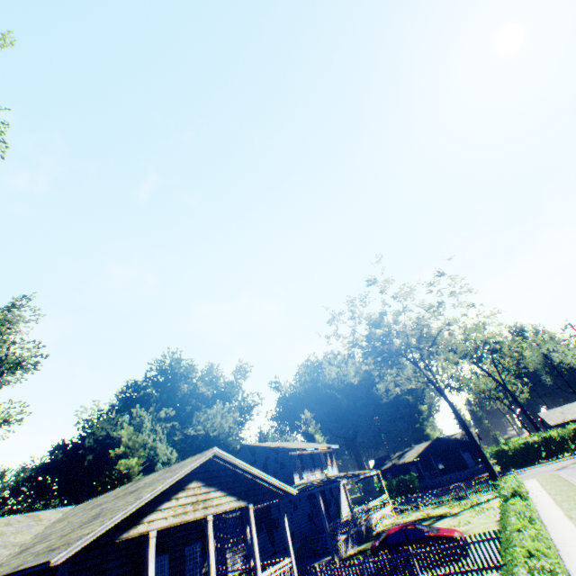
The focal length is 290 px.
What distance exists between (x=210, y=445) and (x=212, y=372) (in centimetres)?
1444

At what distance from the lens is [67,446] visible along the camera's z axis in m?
38.6

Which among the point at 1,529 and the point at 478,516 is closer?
the point at 1,529

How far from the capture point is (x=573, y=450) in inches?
1470

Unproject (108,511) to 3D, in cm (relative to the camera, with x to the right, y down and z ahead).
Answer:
(-584, 727, 937)

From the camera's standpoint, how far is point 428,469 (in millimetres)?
54469

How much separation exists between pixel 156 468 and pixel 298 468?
62.6ft

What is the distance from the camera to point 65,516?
13.6 meters

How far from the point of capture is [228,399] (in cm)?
5034

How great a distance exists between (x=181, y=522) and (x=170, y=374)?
1686 inches

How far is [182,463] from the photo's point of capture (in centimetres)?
1216

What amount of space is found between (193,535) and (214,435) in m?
29.2

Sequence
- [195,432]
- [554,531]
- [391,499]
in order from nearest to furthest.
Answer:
[554,531] < [195,432] < [391,499]

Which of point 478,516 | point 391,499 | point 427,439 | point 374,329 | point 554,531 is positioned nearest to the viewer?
point 554,531

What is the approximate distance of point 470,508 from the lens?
24031 mm

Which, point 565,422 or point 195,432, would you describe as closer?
point 195,432

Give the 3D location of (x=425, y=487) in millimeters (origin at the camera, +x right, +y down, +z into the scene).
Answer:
(24662, 35821, 51750)

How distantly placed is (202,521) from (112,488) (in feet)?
71.4

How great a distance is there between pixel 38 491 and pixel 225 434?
2445 centimetres

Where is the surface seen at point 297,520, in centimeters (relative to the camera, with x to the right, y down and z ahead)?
(84, 2079, 2573)

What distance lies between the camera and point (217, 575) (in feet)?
50.1

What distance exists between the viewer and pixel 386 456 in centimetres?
6231
